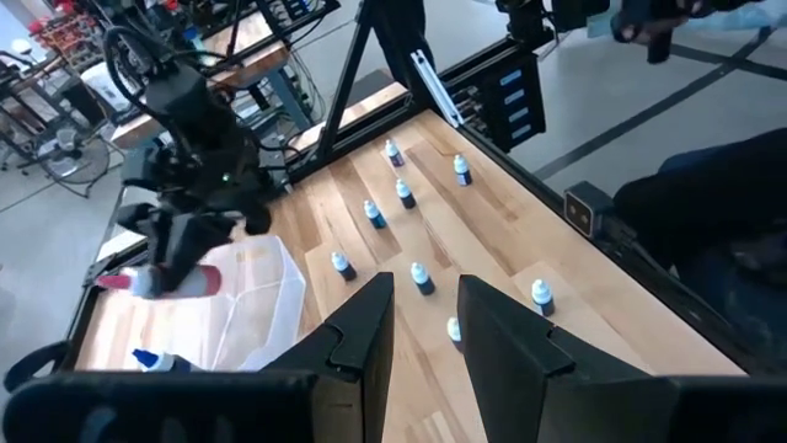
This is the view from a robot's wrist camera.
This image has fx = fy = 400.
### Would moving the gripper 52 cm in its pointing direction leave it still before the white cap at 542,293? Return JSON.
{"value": false}

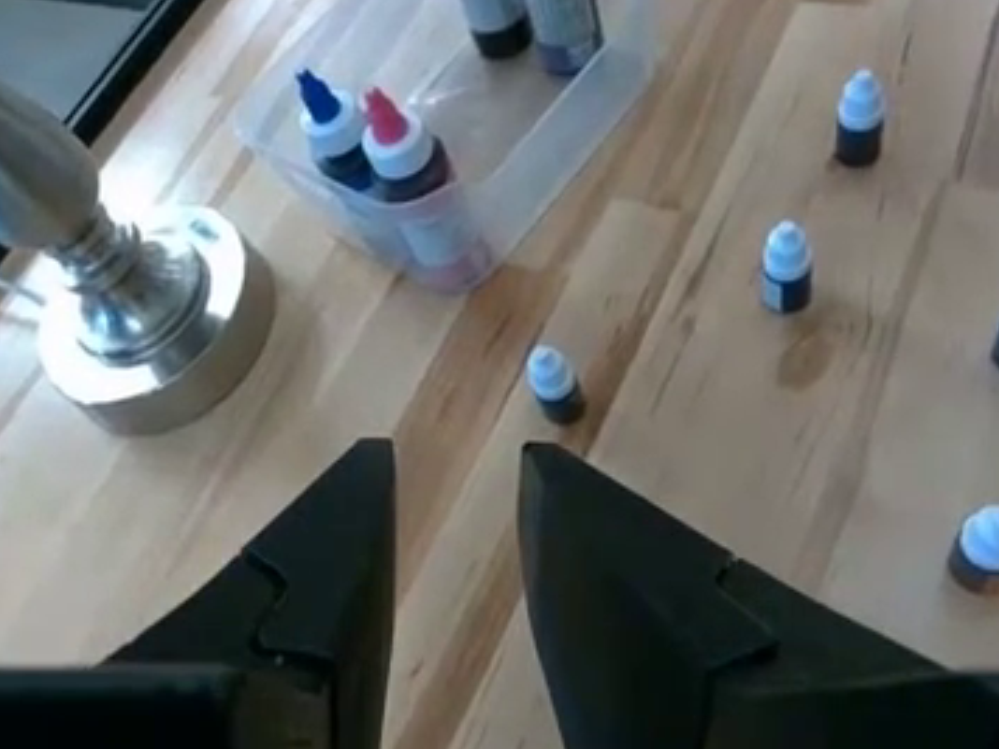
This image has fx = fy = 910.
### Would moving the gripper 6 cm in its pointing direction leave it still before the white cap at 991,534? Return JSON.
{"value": true}

